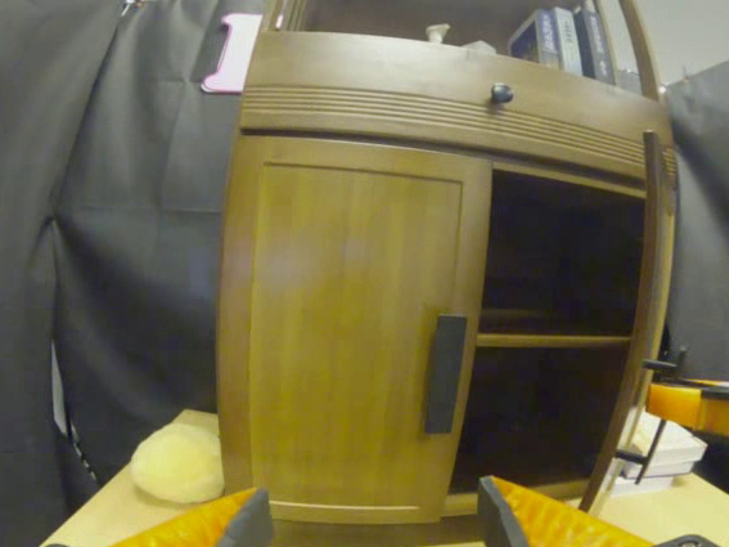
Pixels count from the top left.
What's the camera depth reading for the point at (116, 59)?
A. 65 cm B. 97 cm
B

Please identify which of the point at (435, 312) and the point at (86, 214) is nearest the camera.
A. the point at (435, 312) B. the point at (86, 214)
A

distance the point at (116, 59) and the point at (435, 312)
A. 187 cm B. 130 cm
B

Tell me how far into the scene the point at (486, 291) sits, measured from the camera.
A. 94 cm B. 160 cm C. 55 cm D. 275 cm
A

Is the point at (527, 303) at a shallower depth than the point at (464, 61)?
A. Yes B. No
B

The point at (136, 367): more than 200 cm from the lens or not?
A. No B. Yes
A

